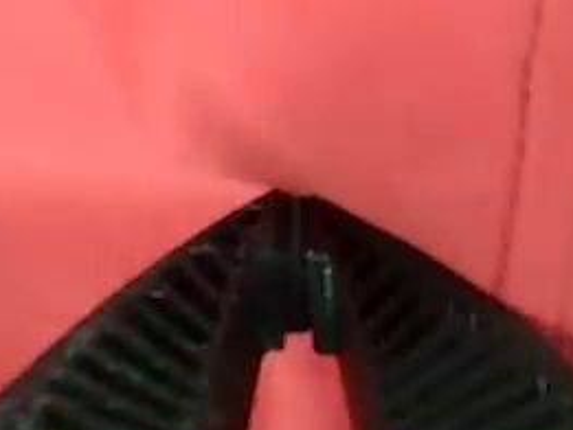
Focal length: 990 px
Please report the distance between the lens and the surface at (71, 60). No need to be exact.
About 6 inches from the camera.
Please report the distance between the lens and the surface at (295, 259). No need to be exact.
About 5 inches from the camera.
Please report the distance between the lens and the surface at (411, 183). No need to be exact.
About 5 inches from the camera.
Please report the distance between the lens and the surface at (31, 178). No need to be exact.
About 6 inches from the camera.
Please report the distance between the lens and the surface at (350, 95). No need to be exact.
About 5 inches from the camera.
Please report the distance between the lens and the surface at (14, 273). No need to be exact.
About 6 inches from the camera.
